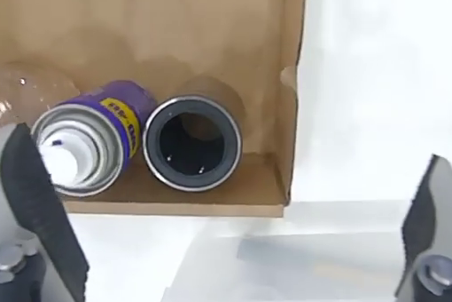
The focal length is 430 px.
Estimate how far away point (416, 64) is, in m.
0.27
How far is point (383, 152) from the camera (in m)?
0.29
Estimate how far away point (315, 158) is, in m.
0.29
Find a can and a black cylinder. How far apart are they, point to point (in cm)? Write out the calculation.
Can: pixel (86, 140), depth: about 18.2 cm
Black cylinder: pixel (192, 137), depth: about 23.9 cm
Difference across the image: about 3.9 cm
Depth difference = 23.9 - 18.2 = 5.7 cm
Distance = sqrt(difference across the image^2 + depth difference^2) = sqrt(3.9^2 + 5.7^2) = 6.9 cm
